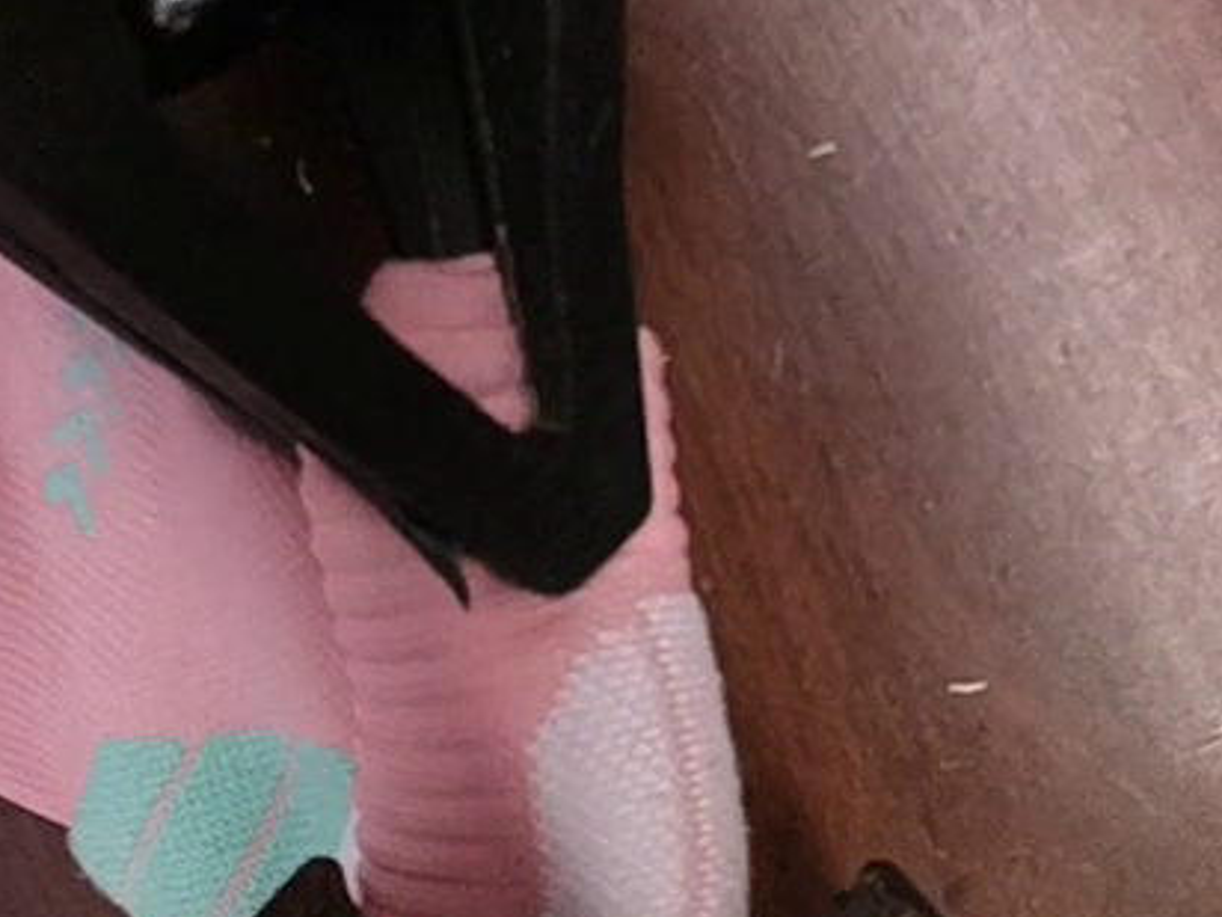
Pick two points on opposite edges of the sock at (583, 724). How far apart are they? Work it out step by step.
Real size ≈ 3.6 cm
Edge pixels: (356, 754), (721, 706)
Apparent size = √((721 - 356)² + (754 - 706)²) = 368 px
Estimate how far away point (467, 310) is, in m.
0.088
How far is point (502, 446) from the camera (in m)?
0.085
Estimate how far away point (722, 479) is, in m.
0.114
